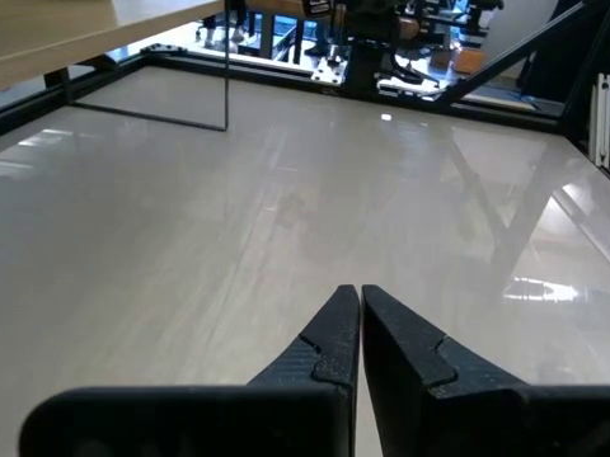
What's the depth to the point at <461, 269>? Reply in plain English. Around 0.354 m.
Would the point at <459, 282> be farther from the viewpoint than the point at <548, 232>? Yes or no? No
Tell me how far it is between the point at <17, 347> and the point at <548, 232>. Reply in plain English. It comes to 0.467 m.
